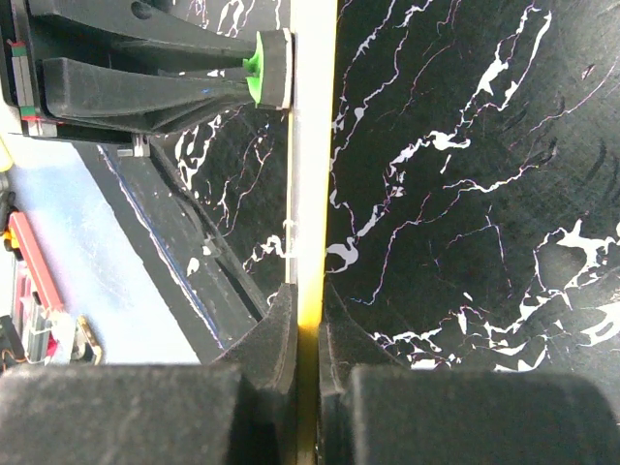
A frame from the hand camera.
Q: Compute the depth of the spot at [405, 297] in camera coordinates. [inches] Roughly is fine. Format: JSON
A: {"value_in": 10}
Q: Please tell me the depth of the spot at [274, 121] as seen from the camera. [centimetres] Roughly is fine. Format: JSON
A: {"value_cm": 31}
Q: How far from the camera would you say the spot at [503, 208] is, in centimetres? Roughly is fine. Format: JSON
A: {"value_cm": 21}
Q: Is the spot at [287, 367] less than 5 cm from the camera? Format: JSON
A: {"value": false}
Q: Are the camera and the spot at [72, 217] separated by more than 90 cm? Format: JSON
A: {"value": false}
